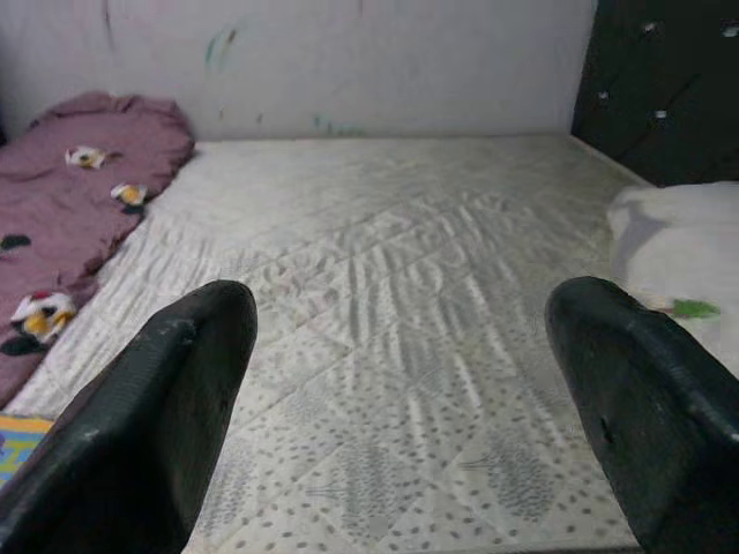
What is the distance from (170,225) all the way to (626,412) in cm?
102.3

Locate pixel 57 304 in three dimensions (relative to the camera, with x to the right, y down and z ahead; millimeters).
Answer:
(-471, 41, 706)

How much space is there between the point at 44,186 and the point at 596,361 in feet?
4.239

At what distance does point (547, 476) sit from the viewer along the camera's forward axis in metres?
0.477

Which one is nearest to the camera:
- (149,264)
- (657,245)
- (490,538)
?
(490,538)

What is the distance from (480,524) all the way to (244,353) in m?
0.418

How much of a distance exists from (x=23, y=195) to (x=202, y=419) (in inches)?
48.48

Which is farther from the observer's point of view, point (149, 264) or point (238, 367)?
point (149, 264)

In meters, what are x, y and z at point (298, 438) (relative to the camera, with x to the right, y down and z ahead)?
(-0.079, 0.178, 0.519)

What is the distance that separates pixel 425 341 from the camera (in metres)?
0.658

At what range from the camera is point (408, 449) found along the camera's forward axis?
0.505m

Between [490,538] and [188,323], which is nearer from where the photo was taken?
[188,323]

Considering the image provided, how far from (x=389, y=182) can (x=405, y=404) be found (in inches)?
29.17

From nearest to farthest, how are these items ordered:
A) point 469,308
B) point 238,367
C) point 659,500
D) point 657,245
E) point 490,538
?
point 659,500 < point 238,367 < point 490,538 < point 657,245 < point 469,308

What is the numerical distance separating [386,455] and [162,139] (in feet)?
3.758

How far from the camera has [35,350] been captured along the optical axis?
0.636m

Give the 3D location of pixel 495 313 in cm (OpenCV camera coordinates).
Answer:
(19.1, 5.6, 71.5)

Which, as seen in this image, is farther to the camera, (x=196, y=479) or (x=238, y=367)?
(x=238, y=367)

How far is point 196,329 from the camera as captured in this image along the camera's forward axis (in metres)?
0.073

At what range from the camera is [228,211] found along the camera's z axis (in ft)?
3.394

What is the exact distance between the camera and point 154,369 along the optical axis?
6.4cm

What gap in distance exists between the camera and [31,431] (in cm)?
51.3

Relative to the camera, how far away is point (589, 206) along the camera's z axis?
42.06 inches
